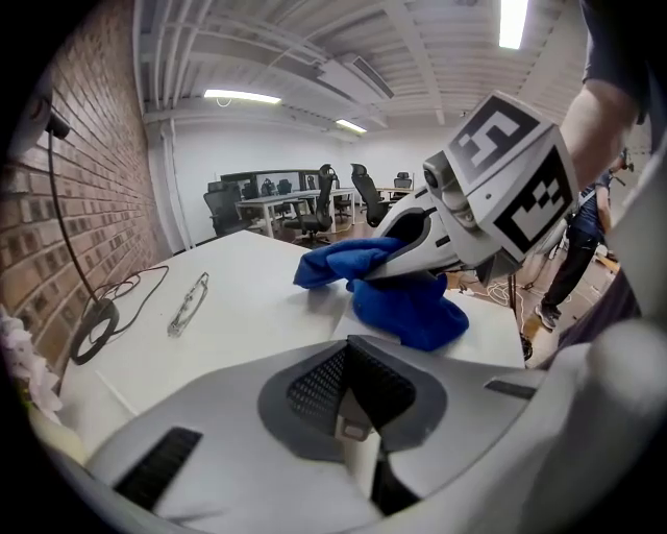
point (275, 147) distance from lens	129.3 inches
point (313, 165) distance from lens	169.7 inches
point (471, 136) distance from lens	2.6 inches
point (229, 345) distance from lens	5.4 inches
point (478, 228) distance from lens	3.2 inches
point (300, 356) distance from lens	3.0 inches
